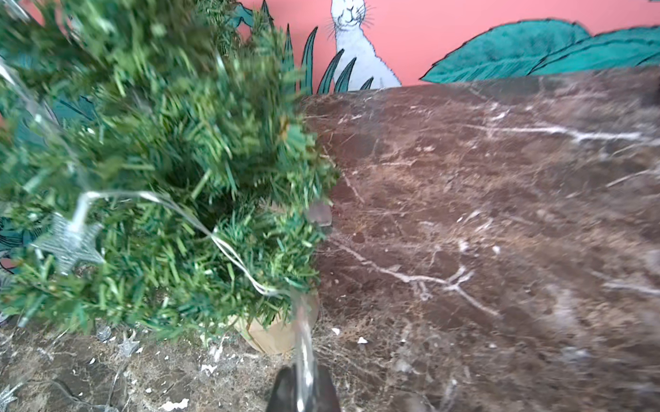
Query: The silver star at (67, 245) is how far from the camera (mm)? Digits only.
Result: 145
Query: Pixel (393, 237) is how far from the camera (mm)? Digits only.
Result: 393
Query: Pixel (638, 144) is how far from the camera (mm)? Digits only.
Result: 395
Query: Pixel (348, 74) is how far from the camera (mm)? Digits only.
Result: 665
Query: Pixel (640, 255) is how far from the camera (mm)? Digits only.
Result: 316
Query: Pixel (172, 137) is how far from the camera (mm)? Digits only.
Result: 157
